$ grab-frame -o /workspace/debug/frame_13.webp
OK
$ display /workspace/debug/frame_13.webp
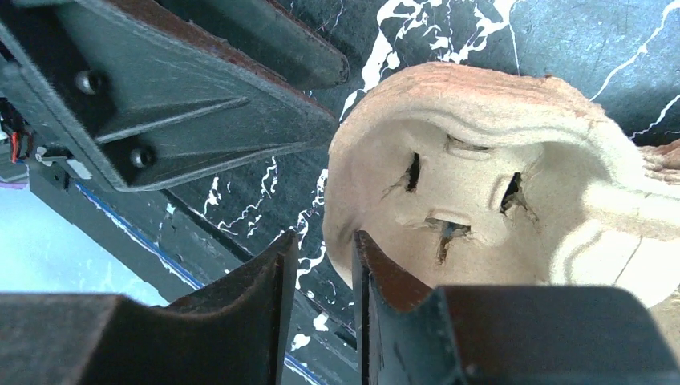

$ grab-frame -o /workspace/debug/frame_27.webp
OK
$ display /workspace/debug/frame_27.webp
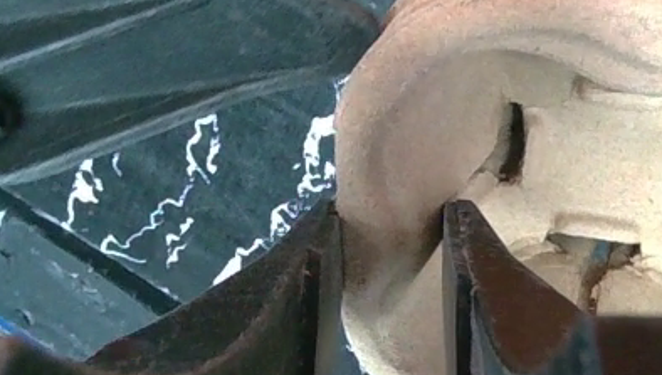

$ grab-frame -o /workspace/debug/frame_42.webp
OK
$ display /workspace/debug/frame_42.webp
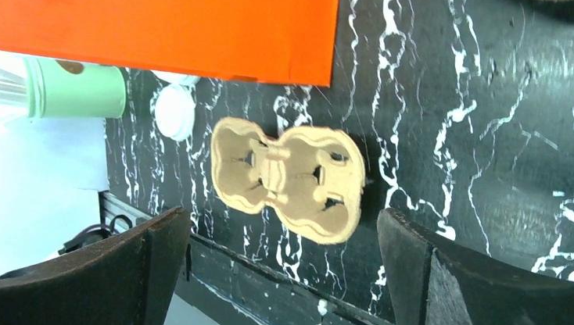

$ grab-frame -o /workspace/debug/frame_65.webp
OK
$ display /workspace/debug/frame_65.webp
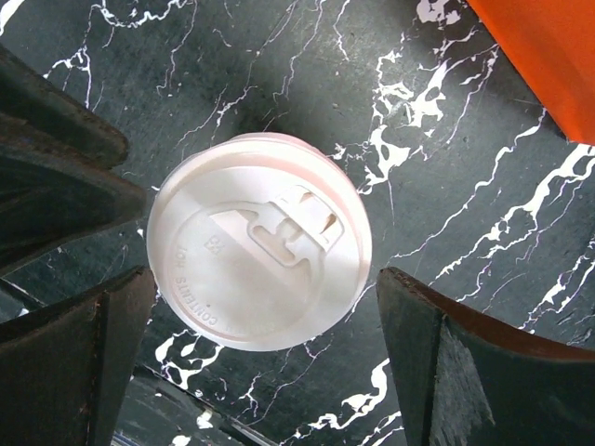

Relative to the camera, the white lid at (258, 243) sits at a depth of 14.6 centimeters.
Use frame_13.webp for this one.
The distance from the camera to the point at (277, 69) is 15.5 centimeters.
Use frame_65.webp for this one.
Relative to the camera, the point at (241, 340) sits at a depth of 15.8 centimeters.
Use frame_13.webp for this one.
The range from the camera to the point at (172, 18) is 10.1 centimeters.
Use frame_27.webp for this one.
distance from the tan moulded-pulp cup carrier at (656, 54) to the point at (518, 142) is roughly 5.8 centimeters
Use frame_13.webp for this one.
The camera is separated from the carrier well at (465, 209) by 16.1 centimeters.
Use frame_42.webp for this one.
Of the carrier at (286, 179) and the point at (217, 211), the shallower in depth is the carrier at (286, 179).
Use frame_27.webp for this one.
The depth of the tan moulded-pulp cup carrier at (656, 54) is 11.3 centimeters.
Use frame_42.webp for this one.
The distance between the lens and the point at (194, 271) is 57.1 centimeters.
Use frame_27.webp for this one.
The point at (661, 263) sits 16.9 centimeters from the camera.
